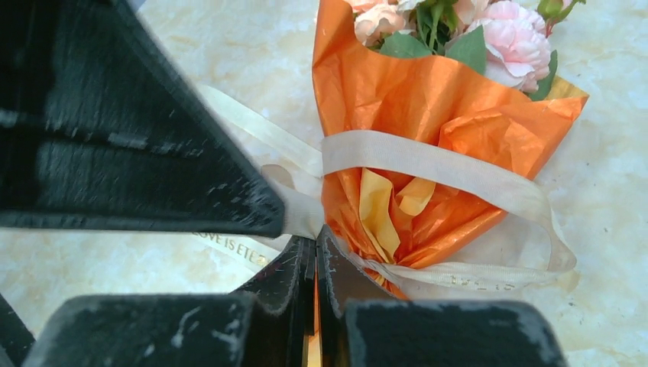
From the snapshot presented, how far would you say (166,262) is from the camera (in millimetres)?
317

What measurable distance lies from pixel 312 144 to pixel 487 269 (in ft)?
0.653

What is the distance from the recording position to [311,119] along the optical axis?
347mm

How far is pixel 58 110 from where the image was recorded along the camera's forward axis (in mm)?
79

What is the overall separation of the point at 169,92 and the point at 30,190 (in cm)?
4.0

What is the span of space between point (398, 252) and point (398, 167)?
0.061 metres

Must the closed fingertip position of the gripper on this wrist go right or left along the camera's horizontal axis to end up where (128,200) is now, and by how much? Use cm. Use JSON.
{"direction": "left", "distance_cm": 4.8}

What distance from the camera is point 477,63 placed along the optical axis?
0.242m

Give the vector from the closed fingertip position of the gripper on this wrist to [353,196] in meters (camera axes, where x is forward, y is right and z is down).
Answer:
(0.070, 0.023, -0.013)

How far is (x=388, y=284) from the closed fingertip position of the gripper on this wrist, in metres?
0.102

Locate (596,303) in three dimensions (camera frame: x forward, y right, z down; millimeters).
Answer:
(217, 181, 78)

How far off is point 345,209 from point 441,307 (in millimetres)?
199

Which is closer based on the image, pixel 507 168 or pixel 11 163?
pixel 11 163

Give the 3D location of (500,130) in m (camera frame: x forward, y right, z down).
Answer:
(0.218, 0.117, -0.037)

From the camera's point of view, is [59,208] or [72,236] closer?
[59,208]

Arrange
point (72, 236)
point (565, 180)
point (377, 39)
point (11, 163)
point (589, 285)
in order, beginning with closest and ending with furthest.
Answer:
point (11, 163), point (589, 285), point (565, 180), point (377, 39), point (72, 236)

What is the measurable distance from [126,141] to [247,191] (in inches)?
1.38

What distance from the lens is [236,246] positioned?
1.002 ft

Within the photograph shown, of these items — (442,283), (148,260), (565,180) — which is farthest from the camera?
(148,260)

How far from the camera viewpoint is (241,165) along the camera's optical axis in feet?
0.330

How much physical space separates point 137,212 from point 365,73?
23.0 cm

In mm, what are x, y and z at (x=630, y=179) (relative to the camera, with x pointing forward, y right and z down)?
(244, 229, -5)

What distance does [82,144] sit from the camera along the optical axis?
82mm

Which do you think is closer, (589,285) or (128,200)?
(128,200)

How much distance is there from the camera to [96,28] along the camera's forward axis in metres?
0.082

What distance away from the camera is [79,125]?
0.081 meters

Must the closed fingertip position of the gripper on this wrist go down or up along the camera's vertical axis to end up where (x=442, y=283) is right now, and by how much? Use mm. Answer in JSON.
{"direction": "down", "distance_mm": 39}
